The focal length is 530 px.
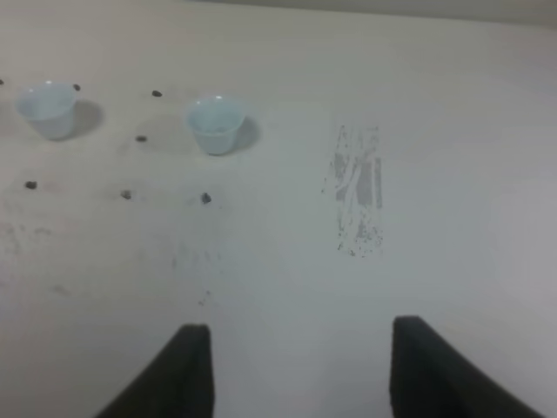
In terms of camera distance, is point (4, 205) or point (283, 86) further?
point (283, 86)

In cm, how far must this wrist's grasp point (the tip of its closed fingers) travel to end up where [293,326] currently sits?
28.6

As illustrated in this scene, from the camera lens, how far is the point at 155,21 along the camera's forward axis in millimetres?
664

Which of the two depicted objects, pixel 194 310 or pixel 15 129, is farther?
pixel 15 129

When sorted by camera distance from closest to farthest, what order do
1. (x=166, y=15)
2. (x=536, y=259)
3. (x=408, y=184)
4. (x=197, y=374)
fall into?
(x=197, y=374), (x=536, y=259), (x=408, y=184), (x=166, y=15)

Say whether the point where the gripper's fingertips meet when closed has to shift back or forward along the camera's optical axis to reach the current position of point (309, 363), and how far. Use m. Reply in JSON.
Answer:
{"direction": "forward", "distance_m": 0.261}

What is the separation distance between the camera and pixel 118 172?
1.629ft

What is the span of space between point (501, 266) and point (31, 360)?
37.0cm

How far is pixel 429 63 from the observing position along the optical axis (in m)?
0.64

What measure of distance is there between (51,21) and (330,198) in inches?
16.75

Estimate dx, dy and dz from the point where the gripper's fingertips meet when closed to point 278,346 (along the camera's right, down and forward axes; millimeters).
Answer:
(-4, 70, 269)

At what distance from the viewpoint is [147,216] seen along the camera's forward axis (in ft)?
1.52

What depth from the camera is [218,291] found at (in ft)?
1.37

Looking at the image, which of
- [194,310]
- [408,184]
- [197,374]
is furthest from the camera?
[408,184]

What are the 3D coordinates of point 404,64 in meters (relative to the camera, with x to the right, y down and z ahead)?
(0.146, -0.171, 0.631)

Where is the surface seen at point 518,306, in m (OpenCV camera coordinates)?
(0.187, 0.076, 0.421)

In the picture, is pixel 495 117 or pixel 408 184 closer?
pixel 408 184

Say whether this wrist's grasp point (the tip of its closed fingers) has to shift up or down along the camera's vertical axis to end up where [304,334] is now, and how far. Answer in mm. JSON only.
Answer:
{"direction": "down", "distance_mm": 63}

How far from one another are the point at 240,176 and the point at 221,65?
178 millimetres

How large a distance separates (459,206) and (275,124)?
0.653ft

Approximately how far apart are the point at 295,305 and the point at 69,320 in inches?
6.65

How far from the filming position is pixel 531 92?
0.61 m

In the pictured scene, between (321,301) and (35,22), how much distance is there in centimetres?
50.3

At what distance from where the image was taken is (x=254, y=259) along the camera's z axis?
43.8cm

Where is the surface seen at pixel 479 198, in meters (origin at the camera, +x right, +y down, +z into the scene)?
(0.185, -0.010, 0.496)

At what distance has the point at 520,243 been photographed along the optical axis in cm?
46.4

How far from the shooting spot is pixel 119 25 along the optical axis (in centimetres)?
65.4
